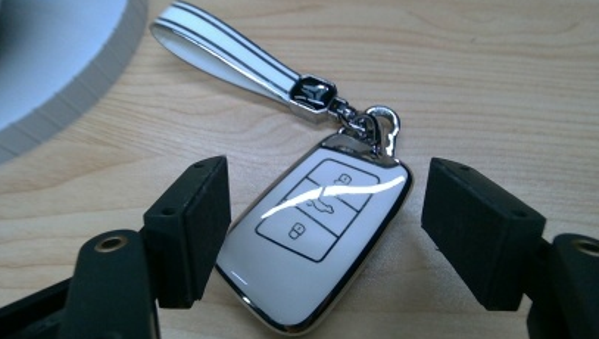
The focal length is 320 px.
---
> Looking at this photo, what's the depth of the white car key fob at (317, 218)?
Looks like 10.0 cm.
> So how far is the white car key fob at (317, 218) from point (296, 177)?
The distance is about 1.6 cm.
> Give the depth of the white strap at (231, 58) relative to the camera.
Close to 13.2 cm.
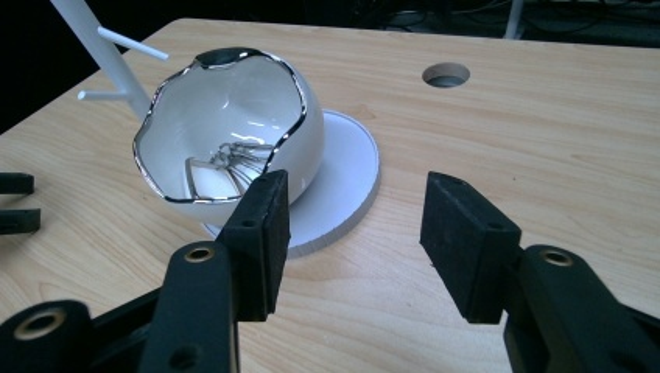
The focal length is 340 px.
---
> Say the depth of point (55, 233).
Close to 32.5 cm.
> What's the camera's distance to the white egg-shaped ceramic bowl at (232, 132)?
Estimated at 29.7 cm.
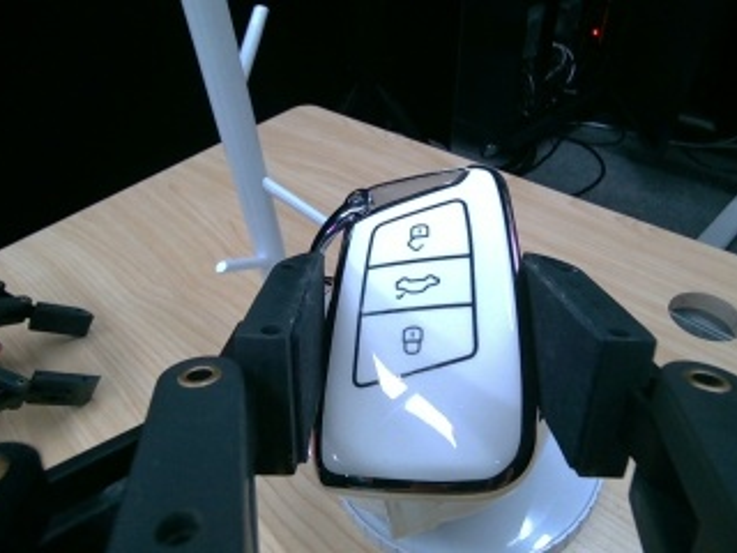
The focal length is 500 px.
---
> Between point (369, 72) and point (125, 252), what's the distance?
roughly 122.7 cm
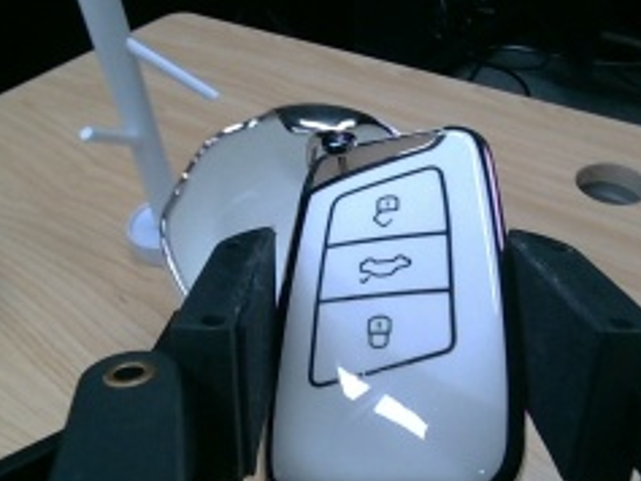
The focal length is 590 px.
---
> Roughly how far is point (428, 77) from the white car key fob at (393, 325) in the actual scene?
I get 48.4 cm.
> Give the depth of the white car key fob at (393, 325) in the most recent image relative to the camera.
Somewhere near 9.5 cm.
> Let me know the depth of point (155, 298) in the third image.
The depth is 42.7 cm.
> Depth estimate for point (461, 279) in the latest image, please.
The camera is 9.7 cm from point (461, 279) in the latest image.
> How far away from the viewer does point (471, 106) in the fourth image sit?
The camera is 49.7 cm from point (471, 106) in the fourth image.
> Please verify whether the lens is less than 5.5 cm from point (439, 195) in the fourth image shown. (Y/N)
N
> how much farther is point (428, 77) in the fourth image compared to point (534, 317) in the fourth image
Point (428, 77) in the fourth image sits 45.3 cm further back.
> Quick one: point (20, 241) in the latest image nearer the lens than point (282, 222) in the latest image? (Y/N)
N
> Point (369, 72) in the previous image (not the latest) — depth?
Point (369, 72) in the previous image (not the latest) sits about 152.3 cm away.
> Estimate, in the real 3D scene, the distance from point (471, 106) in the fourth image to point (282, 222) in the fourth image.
About 24.4 cm, straight-line.
